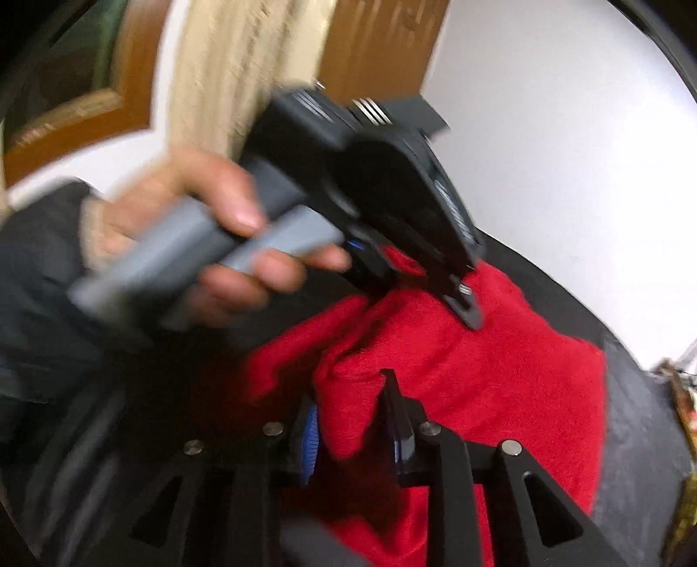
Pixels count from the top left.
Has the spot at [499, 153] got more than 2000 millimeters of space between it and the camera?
No

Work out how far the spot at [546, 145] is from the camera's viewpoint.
1030 millimeters

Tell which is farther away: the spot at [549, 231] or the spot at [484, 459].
The spot at [549, 231]

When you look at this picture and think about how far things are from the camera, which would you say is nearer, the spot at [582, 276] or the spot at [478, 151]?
The spot at [582, 276]

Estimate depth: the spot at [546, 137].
1008 millimeters

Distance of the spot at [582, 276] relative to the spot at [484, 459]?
1732 millimeters

